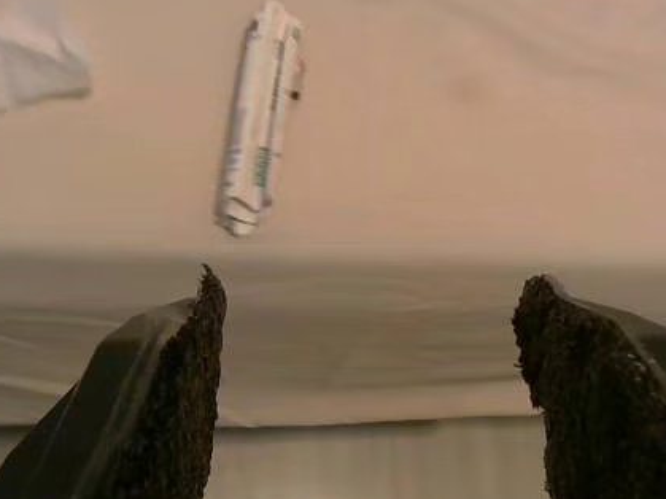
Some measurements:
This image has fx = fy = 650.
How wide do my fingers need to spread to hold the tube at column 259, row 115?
0.031 meters
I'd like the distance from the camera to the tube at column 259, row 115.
0.358 meters
